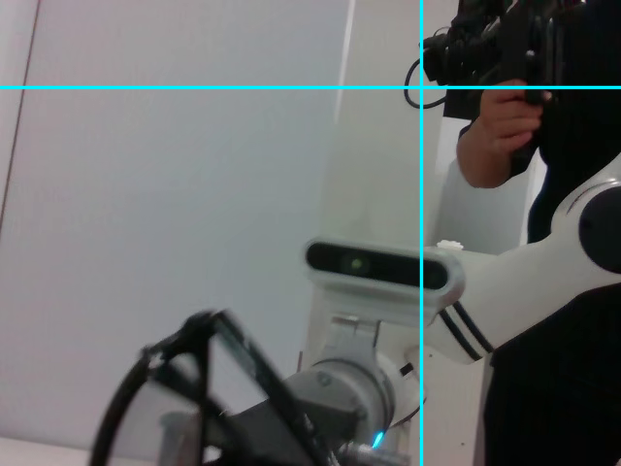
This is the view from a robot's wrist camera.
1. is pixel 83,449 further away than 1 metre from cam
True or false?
False
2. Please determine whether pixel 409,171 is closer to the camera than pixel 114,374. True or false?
False
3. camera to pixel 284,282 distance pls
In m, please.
About 0.733 metres.
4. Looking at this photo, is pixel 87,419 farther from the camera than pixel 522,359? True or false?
False
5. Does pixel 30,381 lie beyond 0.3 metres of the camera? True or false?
True
